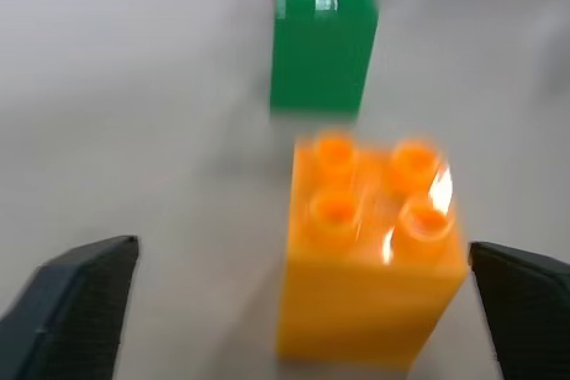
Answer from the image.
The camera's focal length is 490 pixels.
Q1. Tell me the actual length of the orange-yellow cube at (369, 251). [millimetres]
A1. It's about 49 millimetres long.

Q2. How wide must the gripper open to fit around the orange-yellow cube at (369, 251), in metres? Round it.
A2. 0.03 metres or so.

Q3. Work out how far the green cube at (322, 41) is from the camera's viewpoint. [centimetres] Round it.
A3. Roughly 16 centimetres from the viewpoint.

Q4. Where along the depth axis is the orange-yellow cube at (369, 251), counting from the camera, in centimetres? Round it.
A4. 9 centimetres from the camera.

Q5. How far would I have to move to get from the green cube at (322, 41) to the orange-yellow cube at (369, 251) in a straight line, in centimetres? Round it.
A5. It's about 10 centimetres.

